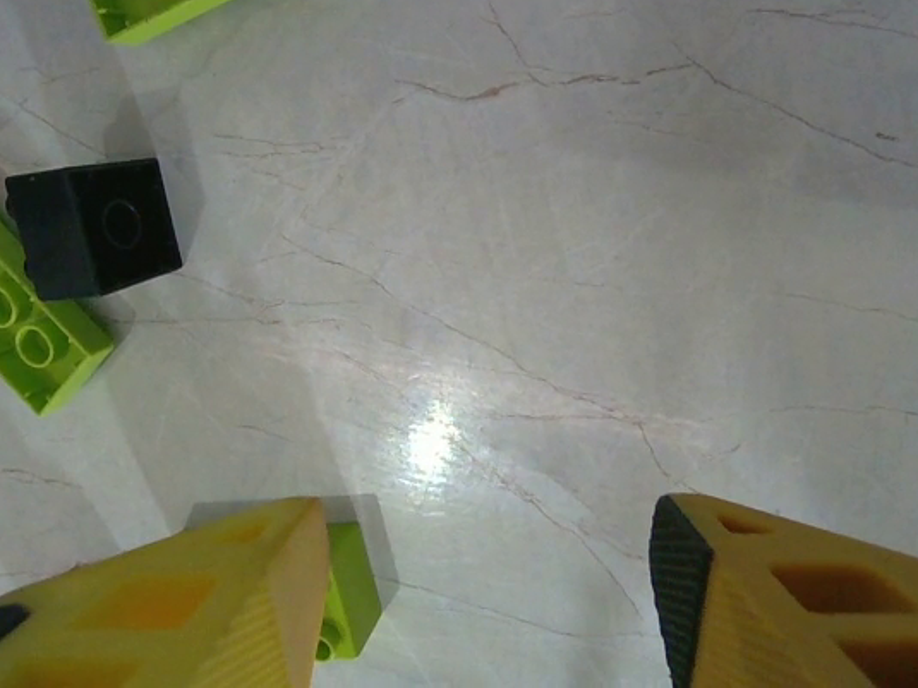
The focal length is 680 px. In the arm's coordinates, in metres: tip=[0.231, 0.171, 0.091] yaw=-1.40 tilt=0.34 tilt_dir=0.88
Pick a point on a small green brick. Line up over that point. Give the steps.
Small green brick: at (347, 585)
Spot straight below the gripper: (560, 353)
Gap right in the picture ≈ -0.057 m
Gap up in the picture ≈ -0.067 m
Picture right, in the arm's axes = (cos(yaw), sin(yaw)) = (cos(-1.40), sin(-1.40)) = (0.170, -0.985)
Picture up, in the arm's axes = (-sin(yaw), cos(yaw)) = (0.985, 0.170)
Move = gap right * picture right + gap up * picture up = -0.057 * (0.170, -0.985) + (-0.067) * (0.985, 0.170) = (-0.076, 0.045) m
Target = tip + move = (0.231, 0.171) + (-0.076, 0.045) = (0.155, 0.216) m
Distance to move = sqrt((-0.076)^2 + 0.045^2) = 0.088 m
Lined up before moving (within 0.02 m)? 0.088 >= 0.02, so no
